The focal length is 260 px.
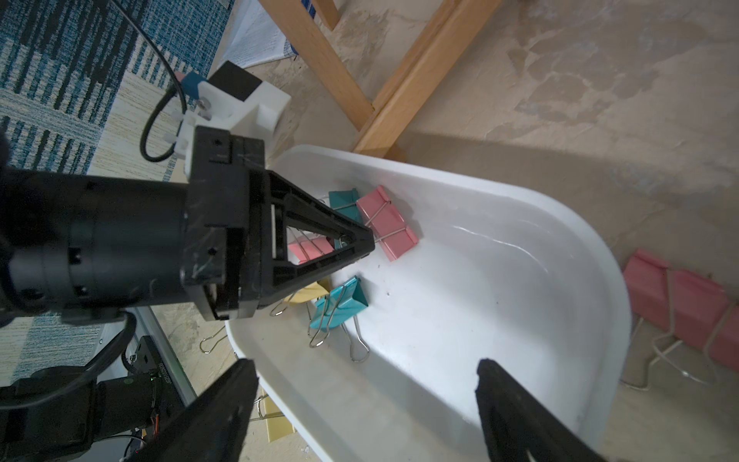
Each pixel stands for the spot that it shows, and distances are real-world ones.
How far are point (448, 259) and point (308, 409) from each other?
0.444 feet

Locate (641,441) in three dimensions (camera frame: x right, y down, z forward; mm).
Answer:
(137, 98, 128)

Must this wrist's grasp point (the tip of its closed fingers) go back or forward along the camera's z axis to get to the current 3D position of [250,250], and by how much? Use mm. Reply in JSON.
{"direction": "forward", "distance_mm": 22}

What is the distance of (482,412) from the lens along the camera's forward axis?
9.2 cm

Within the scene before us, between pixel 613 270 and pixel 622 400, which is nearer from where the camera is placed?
pixel 613 270

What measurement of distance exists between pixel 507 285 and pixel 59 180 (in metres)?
0.23

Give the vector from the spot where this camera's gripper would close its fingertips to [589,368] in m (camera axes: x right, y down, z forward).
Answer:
(0.086, 0.000, 0.005)

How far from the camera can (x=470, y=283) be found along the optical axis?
182 mm

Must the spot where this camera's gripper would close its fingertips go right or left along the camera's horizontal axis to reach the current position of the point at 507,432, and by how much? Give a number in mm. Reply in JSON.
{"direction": "right", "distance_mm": 43}

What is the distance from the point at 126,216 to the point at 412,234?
165 millimetres

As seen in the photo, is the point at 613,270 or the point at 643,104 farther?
the point at 643,104

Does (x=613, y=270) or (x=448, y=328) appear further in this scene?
(x=448, y=328)

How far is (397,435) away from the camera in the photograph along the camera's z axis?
0.564ft

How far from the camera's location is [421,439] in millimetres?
171

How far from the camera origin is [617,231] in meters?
0.15

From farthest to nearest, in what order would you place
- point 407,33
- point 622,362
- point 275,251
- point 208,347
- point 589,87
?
point 208,347 → point 407,33 → point 589,87 → point 275,251 → point 622,362

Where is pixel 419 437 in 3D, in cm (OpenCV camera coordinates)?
(3.7, 13.0, 17.3)

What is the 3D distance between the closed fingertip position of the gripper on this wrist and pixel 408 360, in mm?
113

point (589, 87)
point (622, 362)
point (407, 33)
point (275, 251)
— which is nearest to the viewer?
point (622, 362)

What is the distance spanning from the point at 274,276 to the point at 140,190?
0.210 feet

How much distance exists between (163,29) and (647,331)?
766mm

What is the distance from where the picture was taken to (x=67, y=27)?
41.7 centimetres

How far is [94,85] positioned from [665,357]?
767mm

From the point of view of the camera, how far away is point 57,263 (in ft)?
0.31

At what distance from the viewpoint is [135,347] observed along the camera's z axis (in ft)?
1.45

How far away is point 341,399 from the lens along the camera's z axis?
0.616ft

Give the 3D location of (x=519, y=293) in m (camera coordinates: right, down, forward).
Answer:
(0.098, 0.039, 0.165)
